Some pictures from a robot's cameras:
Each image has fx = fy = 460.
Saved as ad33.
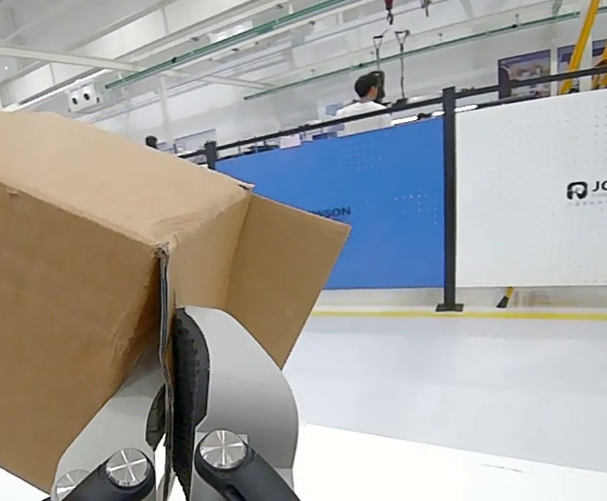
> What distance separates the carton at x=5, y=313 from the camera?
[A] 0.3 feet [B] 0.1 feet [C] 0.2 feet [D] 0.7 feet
A
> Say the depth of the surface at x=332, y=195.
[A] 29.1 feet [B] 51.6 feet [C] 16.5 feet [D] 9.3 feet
D
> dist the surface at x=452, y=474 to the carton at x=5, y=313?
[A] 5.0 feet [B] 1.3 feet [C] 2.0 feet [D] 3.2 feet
B
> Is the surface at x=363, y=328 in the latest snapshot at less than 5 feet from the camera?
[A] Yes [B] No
B
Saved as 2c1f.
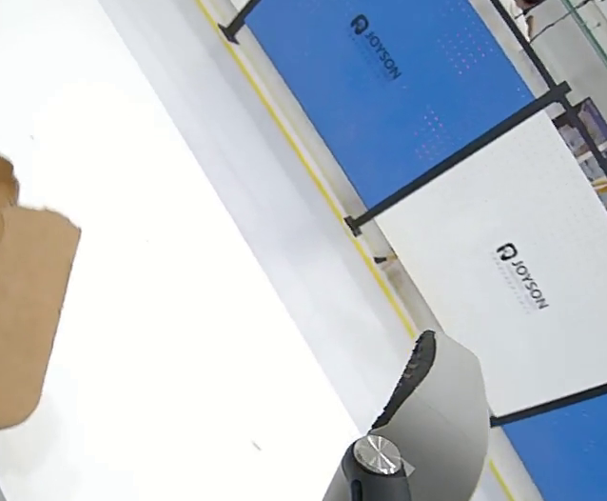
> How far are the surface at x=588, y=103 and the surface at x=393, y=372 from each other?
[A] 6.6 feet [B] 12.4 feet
B
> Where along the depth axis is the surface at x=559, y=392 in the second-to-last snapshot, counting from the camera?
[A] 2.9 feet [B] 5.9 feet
B
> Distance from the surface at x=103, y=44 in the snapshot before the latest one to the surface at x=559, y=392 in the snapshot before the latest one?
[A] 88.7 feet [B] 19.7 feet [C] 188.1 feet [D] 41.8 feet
B
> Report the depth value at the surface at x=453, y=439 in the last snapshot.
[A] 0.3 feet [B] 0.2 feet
A
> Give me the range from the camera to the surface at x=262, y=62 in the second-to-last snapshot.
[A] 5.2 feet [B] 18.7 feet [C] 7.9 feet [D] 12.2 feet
B
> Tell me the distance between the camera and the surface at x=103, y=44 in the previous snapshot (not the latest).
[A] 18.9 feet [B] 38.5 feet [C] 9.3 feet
A
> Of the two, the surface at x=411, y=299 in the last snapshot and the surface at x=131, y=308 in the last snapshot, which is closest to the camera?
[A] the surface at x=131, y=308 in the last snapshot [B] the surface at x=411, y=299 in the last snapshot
A
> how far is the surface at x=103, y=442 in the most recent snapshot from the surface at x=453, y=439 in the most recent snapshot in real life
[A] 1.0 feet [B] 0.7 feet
B
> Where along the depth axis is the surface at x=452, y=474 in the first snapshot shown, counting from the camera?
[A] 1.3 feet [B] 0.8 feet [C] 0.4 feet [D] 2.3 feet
A
